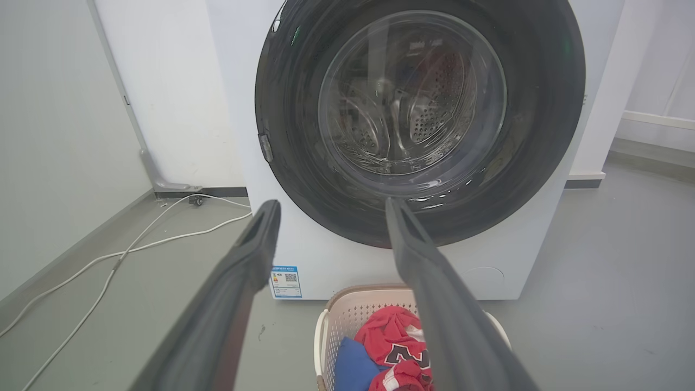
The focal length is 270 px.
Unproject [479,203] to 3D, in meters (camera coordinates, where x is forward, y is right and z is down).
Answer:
(0.471, 0.240, 0.028)

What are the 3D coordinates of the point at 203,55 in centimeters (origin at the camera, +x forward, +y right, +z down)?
(93.2, -49.9, -47.2)

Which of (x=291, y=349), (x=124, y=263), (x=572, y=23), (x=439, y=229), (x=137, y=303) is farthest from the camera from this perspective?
(x=124, y=263)

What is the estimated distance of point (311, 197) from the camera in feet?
1.61

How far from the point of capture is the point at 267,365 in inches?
22.44

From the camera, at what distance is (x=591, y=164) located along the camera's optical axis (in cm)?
109.7

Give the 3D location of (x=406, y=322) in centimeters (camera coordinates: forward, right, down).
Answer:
(55.5, 13.1, 28.2)

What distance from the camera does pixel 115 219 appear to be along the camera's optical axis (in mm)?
1000

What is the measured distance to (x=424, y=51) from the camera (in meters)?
0.41

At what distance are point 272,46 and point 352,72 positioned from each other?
0.429 feet

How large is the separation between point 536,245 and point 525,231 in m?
0.05

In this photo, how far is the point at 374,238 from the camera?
517 mm

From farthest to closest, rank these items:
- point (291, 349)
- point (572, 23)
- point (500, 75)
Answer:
1. point (291, 349)
2. point (500, 75)
3. point (572, 23)

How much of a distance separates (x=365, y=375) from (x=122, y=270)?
2.826 ft

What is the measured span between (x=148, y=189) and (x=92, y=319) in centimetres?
61.4

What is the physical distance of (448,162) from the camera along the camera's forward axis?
51.9cm

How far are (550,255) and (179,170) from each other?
146.2 centimetres

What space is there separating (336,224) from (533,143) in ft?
1.18

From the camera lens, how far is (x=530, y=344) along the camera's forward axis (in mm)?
577

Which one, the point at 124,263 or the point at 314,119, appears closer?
the point at 314,119

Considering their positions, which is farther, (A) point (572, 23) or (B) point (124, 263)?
(B) point (124, 263)

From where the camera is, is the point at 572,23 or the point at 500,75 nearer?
the point at 572,23

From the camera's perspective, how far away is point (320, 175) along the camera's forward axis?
48.2 centimetres
